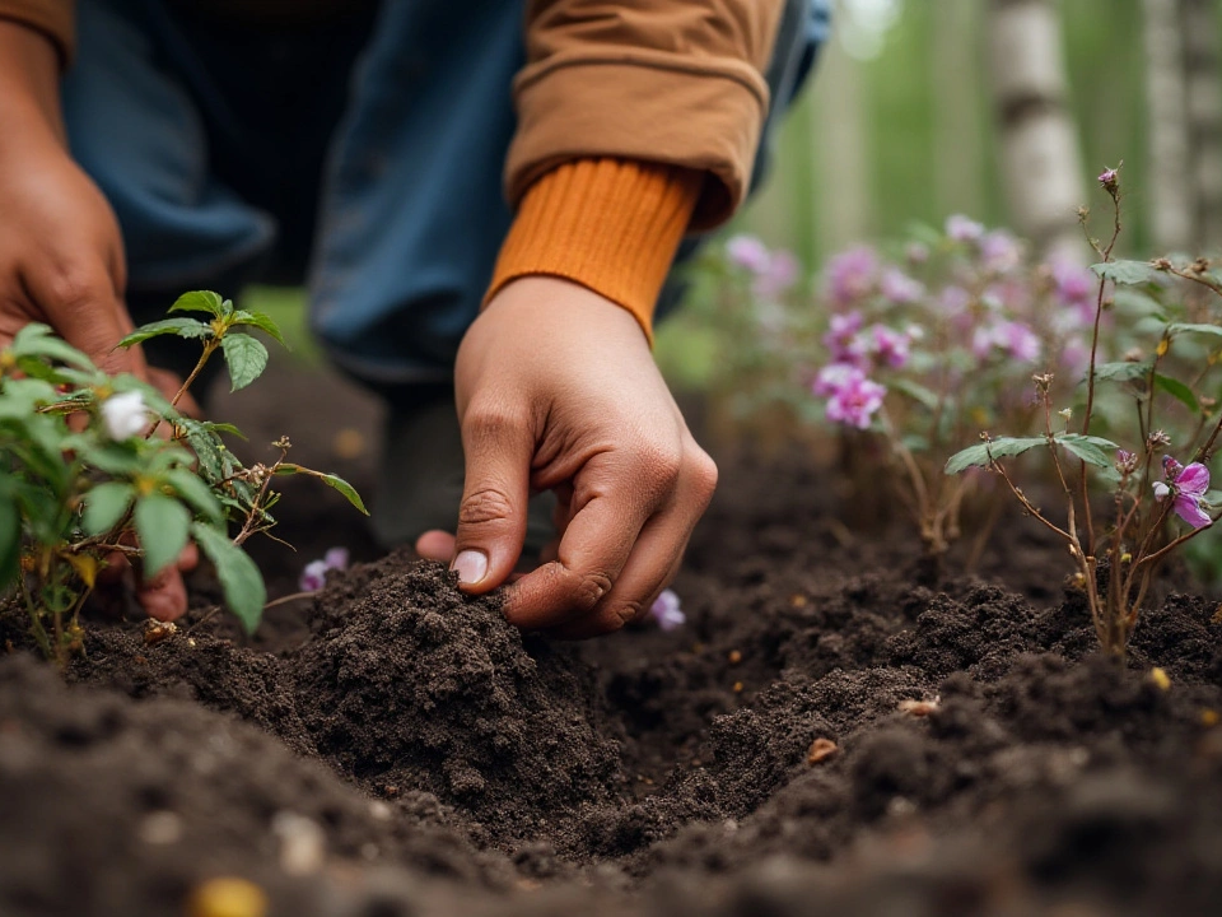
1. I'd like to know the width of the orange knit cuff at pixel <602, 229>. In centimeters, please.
7 cm
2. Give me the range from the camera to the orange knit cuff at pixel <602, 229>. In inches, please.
19 in
